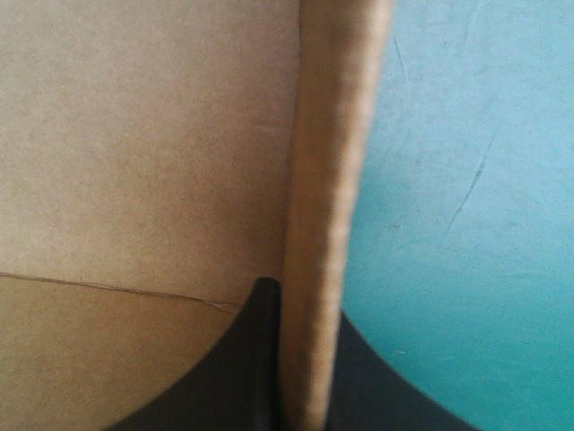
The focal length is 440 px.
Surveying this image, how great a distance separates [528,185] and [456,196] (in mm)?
27

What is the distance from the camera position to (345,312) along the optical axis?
0.186 metres

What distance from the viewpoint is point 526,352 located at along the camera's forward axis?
0.617ft

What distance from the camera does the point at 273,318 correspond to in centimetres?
9.6

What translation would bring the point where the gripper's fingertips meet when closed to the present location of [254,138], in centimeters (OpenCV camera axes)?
(-1.3, -5.3, 4.1)

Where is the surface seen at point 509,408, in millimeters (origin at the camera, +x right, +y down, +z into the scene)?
(97, 93, 194)

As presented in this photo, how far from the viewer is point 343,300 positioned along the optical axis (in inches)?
7.26

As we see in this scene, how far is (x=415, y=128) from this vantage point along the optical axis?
16.8cm

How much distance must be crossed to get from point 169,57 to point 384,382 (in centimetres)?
13.2

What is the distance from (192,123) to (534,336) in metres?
0.164

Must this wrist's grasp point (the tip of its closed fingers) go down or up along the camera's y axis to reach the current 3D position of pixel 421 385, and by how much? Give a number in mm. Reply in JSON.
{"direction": "down", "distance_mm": 50}

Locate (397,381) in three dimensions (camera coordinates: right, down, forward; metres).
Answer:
(0.019, 0.031, 0.074)

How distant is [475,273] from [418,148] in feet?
0.187

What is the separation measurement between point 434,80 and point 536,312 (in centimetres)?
10.5

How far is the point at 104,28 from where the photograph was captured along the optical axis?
15.8 centimetres

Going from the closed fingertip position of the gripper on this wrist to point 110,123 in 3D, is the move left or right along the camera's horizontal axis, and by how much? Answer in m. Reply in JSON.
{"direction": "left", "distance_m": 0.066}

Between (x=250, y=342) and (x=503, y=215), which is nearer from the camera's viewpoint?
(x=250, y=342)

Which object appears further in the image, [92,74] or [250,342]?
[92,74]

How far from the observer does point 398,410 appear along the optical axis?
0.212 feet

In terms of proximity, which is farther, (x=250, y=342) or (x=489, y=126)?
(x=489, y=126)

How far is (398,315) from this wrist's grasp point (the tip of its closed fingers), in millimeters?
80

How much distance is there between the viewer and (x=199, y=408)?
0.210 feet

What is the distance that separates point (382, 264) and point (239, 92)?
3.49 inches

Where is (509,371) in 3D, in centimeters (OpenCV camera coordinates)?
(9.5, 7.5, 19.0)

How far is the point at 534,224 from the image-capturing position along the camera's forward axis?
0.176 m
